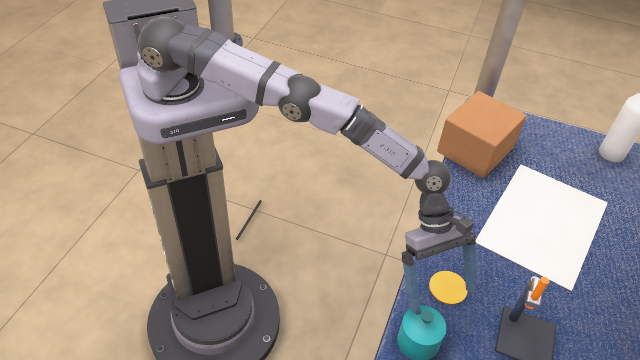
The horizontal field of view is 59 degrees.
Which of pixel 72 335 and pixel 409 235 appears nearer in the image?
pixel 409 235

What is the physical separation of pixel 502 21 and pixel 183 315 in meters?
1.397

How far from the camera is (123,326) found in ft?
6.785

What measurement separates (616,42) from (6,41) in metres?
3.682

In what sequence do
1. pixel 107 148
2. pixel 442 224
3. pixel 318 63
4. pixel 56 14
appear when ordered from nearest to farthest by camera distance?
pixel 442 224 < pixel 107 148 < pixel 318 63 < pixel 56 14

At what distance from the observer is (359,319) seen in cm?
213.1

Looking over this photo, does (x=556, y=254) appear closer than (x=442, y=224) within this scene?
No

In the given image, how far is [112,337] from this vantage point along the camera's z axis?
6.683 ft

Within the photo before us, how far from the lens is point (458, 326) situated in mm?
1263

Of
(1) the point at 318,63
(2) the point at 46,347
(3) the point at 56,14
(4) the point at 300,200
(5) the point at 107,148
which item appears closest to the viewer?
(2) the point at 46,347

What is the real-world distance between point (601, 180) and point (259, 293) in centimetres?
124.1

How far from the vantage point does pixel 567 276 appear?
4.476 feet

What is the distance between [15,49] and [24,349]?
1925 millimetres

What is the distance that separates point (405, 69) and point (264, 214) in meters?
1.324

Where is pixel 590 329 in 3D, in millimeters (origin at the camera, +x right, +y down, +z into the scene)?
(614, 339, 1273)

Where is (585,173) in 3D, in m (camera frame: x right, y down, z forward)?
(0.763, -0.019, 1.612)

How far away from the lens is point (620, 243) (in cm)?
144.4

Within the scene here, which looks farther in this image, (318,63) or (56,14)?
(56,14)

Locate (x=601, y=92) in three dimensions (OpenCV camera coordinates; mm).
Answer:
(1587, -493, 3161)

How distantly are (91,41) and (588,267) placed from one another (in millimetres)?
2934

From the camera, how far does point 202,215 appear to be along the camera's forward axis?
5.618ft

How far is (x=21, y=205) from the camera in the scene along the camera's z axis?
2430mm

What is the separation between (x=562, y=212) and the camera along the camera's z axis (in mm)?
1503
